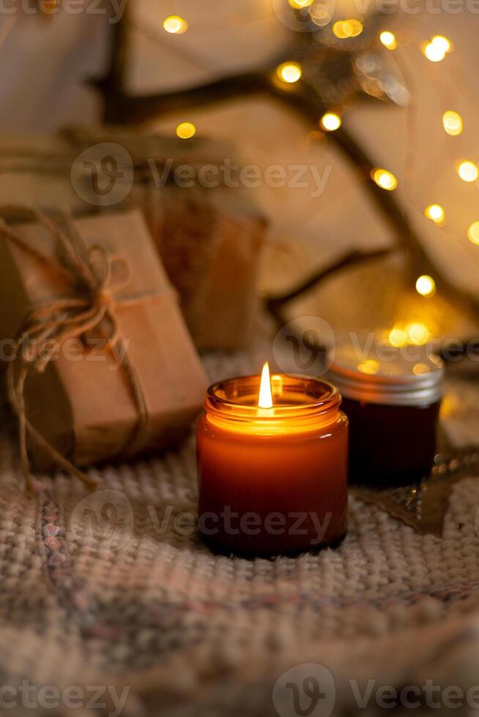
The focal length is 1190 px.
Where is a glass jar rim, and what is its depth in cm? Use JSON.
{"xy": [279, 386], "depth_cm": 62.6}
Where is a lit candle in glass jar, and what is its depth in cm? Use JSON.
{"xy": [272, 464], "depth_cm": 57.1}
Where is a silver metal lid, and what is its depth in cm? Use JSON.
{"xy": [387, 374], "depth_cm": 64.6}
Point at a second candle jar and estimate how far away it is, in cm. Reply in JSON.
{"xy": [389, 413], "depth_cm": 64.7}
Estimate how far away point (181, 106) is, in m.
0.850
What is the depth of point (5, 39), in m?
0.872
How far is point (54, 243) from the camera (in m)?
0.670
